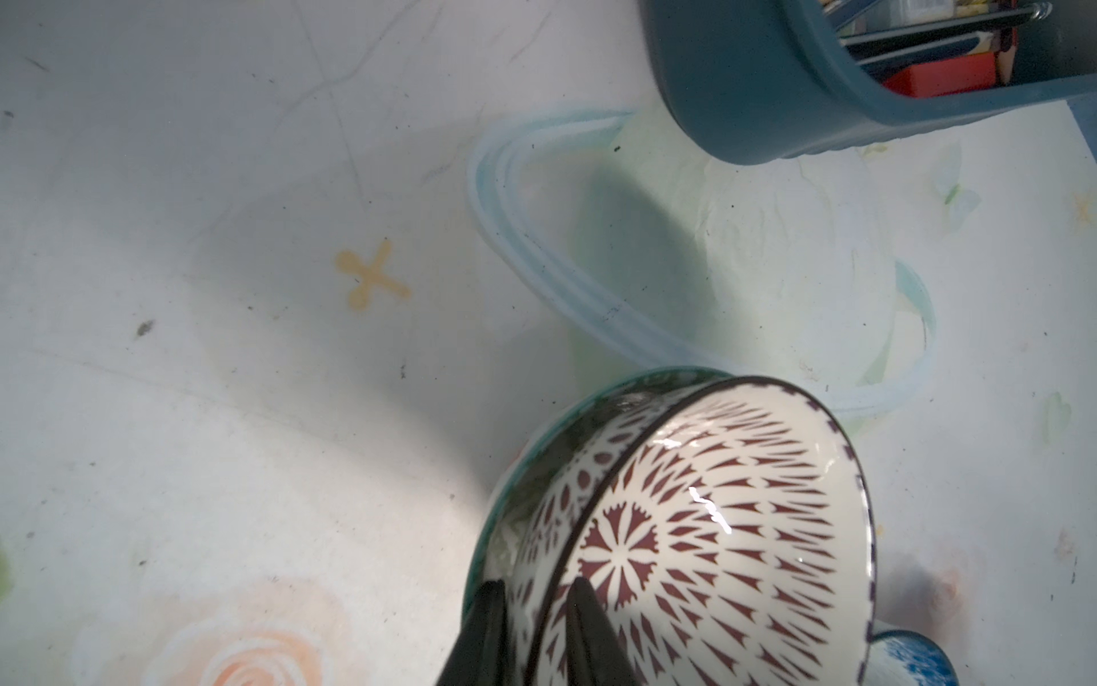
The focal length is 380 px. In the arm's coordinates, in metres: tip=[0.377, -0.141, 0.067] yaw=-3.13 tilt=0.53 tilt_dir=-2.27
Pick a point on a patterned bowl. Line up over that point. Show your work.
Patterned bowl: at (706, 508)
Spot straight below the gripper: (484, 494)
Offset right in the picture ≈ 0.071 m
Offset up in the picture ≈ -0.001 m
Picture right, in the arm's axes = (cos(yaw), sin(yaw)) = (cos(-3.13), sin(-3.13)) = (-1.000, -0.012)
Picture up, in the arm's axes = (-sin(yaw), cos(yaw)) = (0.012, -1.000)
Move = offset right * picture right + offset up * picture up = 0.071 * (-1.000, -0.012) + (-0.001) * (0.012, -1.000) = (-0.071, 0.000) m
New position = tip + move = (0.377, -0.141) + (-0.071, 0.000) = (0.306, -0.141) m
Length of the move = sqrt((-0.071)^2 + 0.000^2) = 0.071 m
Already lined up (within 0.02 m)? 0.071 >= 0.02, so no
